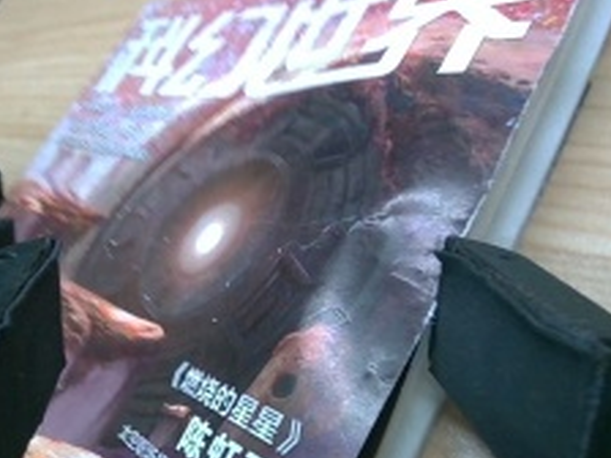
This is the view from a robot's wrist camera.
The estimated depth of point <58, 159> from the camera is 0.218m.
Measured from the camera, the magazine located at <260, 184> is 0.157m away.
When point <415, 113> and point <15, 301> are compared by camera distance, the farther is point <415, 113>.
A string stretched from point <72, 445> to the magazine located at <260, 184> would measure 0.081m.
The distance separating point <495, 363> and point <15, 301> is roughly 0.064m.
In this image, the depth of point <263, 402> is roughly 0.121m.
